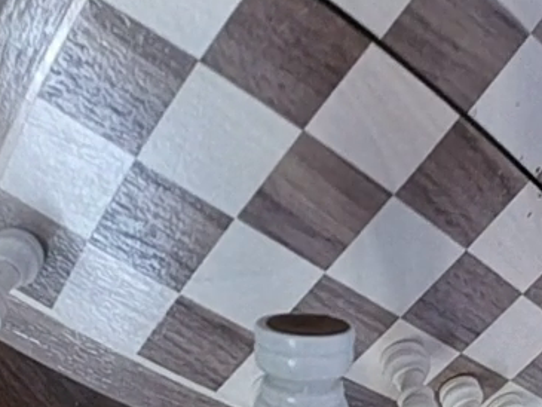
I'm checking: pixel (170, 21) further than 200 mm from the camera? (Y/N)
N
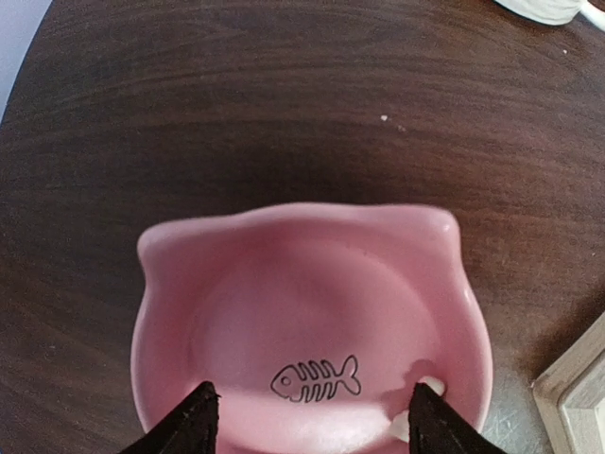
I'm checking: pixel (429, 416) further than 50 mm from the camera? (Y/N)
Y
